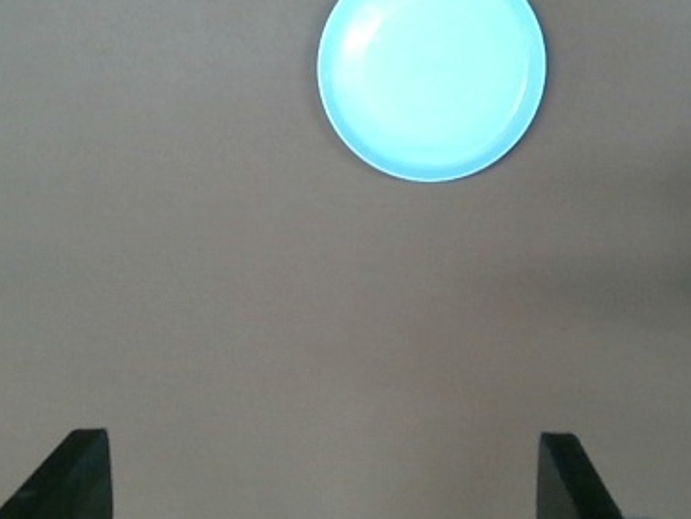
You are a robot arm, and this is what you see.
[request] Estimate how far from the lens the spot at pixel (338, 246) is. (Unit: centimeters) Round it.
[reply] About 64 cm
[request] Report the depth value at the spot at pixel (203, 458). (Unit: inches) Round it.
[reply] About 28 in
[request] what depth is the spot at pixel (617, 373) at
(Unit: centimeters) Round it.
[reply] About 64 cm
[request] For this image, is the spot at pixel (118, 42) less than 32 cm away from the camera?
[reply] No
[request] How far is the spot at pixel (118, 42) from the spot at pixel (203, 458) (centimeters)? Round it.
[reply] About 39 cm
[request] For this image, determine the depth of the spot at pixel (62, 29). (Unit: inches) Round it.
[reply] About 25 in
